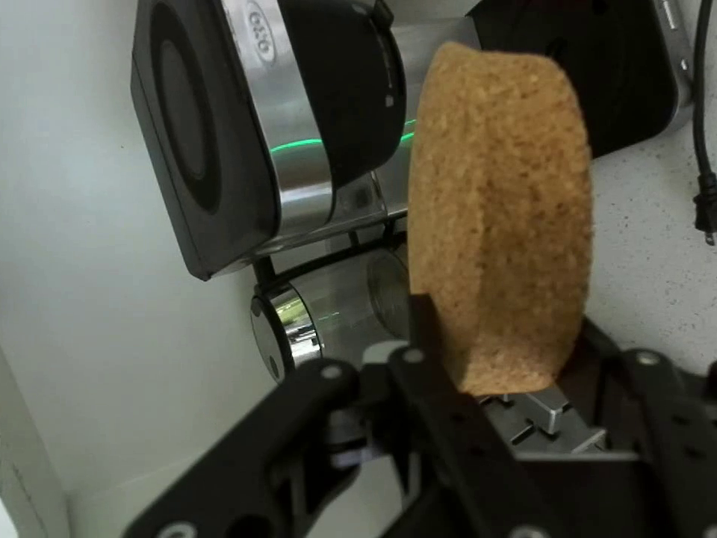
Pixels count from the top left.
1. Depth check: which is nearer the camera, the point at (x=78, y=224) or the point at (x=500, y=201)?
the point at (x=500, y=201)
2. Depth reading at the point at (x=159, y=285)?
~82.3 cm
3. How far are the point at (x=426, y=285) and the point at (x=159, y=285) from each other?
~73.0 cm
